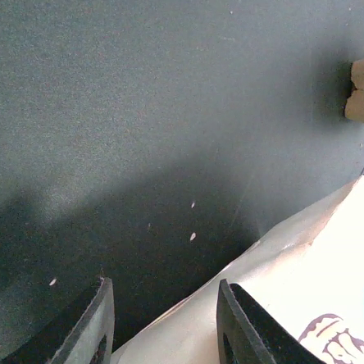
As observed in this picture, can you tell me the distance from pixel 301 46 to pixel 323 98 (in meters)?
0.08

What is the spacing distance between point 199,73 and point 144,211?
68mm

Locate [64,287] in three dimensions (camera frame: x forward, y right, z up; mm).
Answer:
(109, -41, -37)

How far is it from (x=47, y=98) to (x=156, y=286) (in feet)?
0.32

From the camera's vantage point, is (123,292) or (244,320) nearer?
(244,320)

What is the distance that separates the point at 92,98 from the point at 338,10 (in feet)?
0.91

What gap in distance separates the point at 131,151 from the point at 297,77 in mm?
170

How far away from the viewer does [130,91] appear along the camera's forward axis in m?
0.12

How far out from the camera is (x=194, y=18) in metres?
0.14

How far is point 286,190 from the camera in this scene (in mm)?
268

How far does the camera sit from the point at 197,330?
116 millimetres

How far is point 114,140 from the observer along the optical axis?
116 mm

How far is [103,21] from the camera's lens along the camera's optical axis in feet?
0.34

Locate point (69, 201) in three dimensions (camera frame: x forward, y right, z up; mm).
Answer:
(105, -37, -6)

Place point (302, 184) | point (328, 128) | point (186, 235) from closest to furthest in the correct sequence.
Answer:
point (186, 235) < point (302, 184) < point (328, 128)

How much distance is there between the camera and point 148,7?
117 mm

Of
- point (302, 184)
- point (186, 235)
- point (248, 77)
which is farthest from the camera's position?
point (302, 184)

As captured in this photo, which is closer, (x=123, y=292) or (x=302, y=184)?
(x=123, y=292)

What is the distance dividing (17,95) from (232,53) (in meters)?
0.12

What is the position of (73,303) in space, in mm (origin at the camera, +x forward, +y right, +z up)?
(74, -26, -29)

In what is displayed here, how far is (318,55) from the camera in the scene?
269 millimetres

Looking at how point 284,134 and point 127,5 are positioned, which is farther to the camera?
point 284,134

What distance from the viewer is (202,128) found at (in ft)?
0.52
